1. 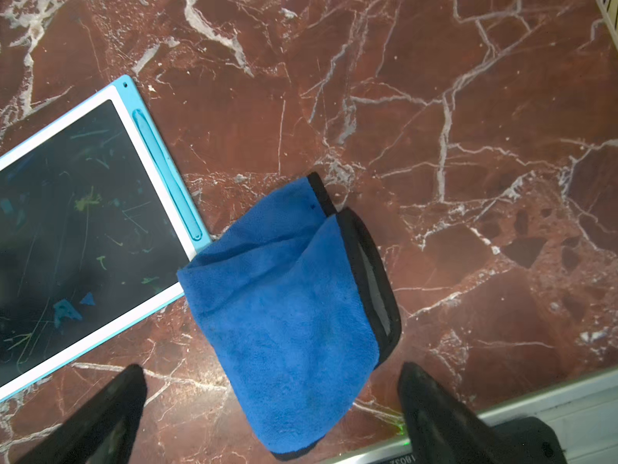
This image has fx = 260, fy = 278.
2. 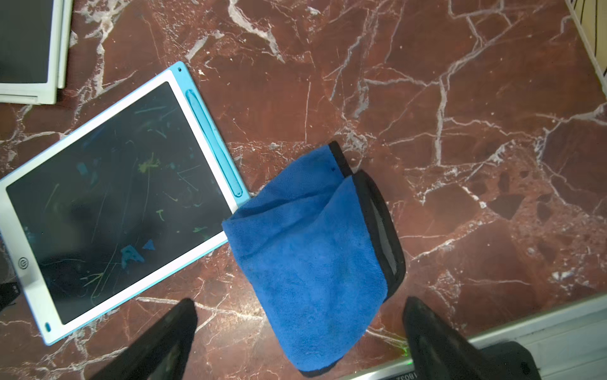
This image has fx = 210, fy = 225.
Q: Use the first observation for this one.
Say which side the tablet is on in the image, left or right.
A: left
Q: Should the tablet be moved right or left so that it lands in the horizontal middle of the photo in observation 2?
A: right
